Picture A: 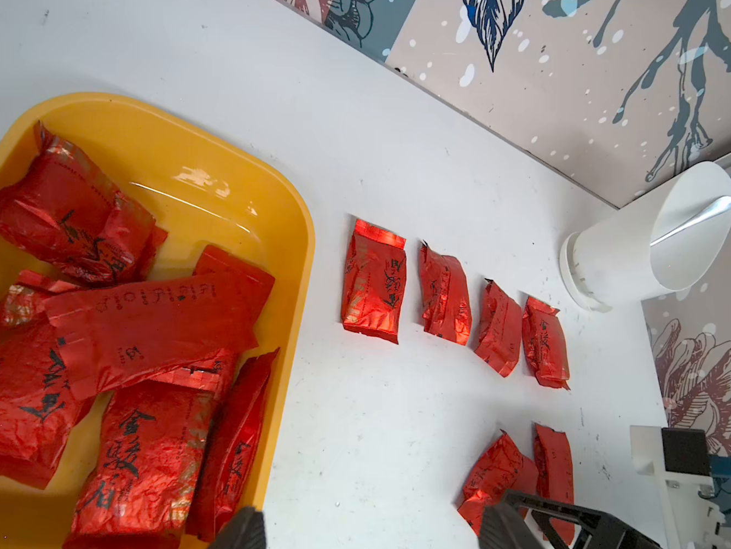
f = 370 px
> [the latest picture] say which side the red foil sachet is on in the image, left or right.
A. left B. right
A
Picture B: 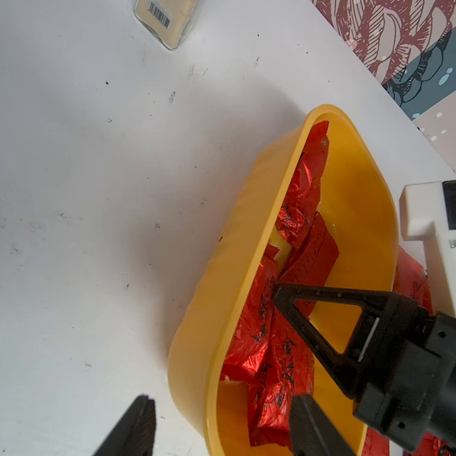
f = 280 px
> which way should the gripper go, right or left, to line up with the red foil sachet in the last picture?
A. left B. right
B
